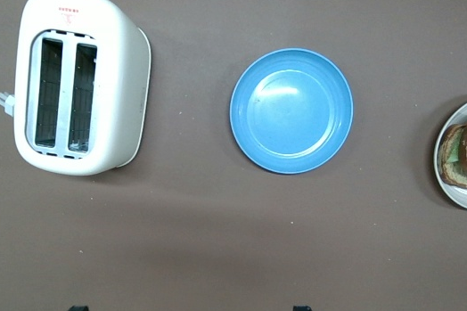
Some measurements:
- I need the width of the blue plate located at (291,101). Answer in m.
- I'd put it at 0.197 m.
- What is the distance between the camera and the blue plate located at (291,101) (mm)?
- The camera is 564 mm from the blue plate located at (291,101).
